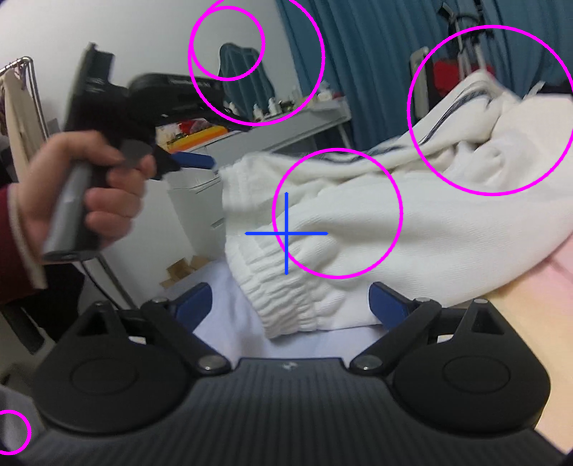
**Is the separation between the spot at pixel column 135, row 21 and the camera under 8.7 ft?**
Yes

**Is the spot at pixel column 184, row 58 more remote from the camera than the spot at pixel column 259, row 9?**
No

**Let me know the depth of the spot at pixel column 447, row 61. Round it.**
4 ft

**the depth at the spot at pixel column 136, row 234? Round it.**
4 ft

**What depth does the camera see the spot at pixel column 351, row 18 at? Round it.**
5 ft

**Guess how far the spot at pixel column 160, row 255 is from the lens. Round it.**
5 ft

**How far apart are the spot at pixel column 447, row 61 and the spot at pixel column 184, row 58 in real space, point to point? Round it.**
5 ft

